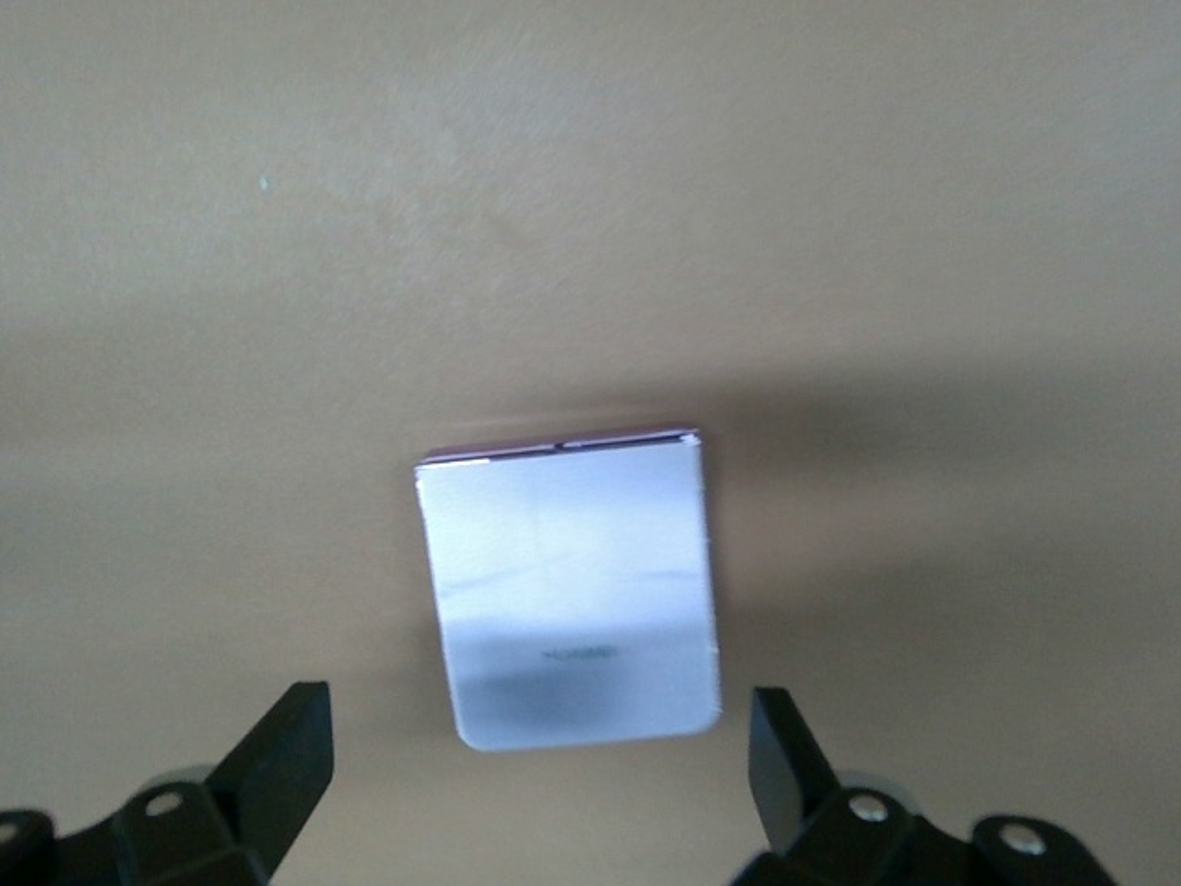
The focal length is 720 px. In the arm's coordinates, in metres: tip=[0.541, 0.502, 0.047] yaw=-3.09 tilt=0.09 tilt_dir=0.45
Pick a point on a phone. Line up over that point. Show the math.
Phone: at (567, 591)
Where the gripper would land: (561, 657)
Error right in the image ≈ 0.002 m
Error up in the image ≈ 0.019 m
Image right, in the arm's axes = (cos(yaw), sin(yaw)) = (cos(-3.09), sin(-3.09)) = (-0.999, -0.052)
Image up, in the arm's axes = (-sin(yaw), cos(yaw)) = (0.052, -0.999)
Move = error right × image right + error up × image up = 0.002 × (-0.999, -0.052) + 0.019 × (0.052, -0.999) = (-0.001, -0.019) m
Goal = tip + move = (0.541, 0.502) + (-0.001, -0.019) = (0.540, 0.483) m
Length of the move = √((-0.001)² + (-0.019)²) = 0.019 m
Lined up before the move (within 0.02 m)? 0.019 < 0.02, so yes
